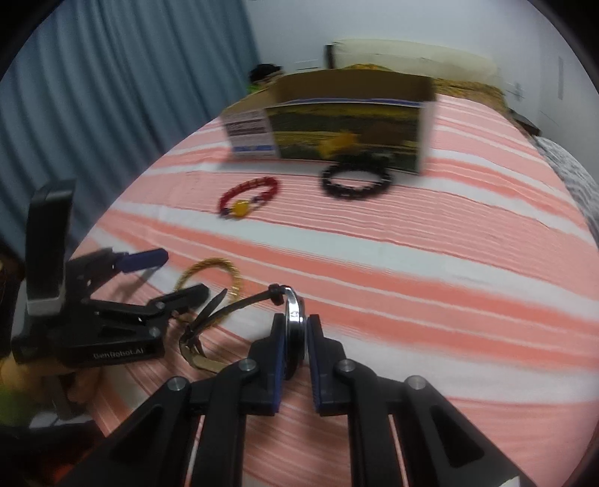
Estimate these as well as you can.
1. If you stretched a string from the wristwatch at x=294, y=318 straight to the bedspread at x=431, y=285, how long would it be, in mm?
103 millimeters
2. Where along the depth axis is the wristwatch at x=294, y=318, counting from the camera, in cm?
10.8 centimeters
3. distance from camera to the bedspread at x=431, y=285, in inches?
5.6 inches
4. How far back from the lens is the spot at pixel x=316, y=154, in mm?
267 millimeters
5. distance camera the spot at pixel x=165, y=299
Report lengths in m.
0.144 meters
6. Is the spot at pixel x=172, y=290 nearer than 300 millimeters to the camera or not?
yep
